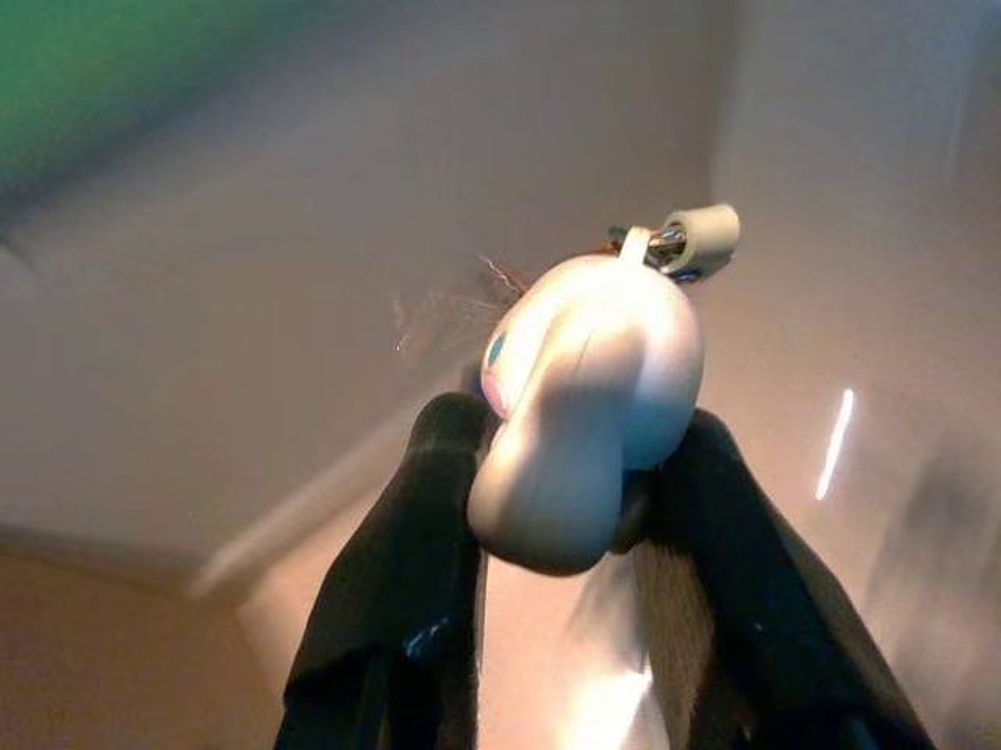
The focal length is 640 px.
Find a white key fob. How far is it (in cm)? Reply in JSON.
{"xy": [587, 391], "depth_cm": 6.9}
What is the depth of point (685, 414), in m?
0.075
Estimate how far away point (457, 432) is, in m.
0.083
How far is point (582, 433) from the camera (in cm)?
6.8
